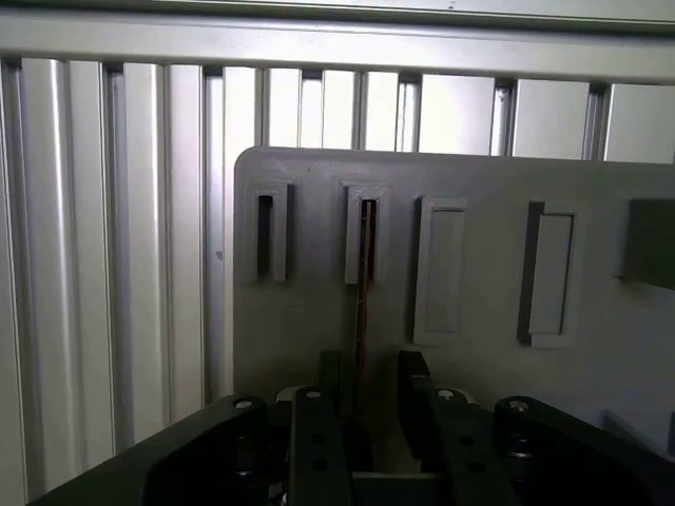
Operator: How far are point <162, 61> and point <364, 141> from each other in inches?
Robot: Looks like 3.4 inches.
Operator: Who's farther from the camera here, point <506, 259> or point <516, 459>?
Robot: I'd go with point <506, 259>.
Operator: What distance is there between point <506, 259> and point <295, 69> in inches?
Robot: About 4.5 inches, straight-line.
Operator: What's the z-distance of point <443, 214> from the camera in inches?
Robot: It's about 6.3 inches away.
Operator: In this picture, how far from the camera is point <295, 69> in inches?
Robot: It's 6.6 inches away.
